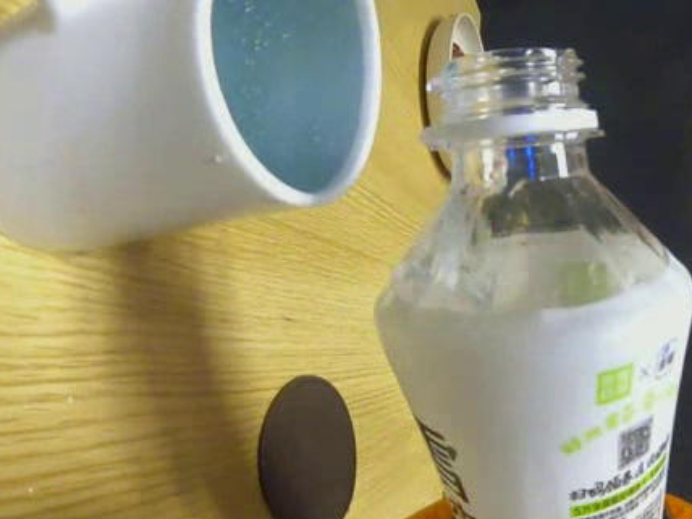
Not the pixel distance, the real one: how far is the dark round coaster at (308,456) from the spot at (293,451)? I'd say 0.012 m.
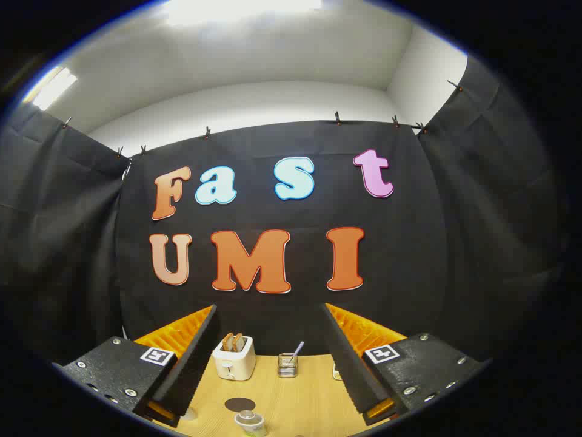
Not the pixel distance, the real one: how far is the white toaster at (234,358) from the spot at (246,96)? I'd say 2.114 m.
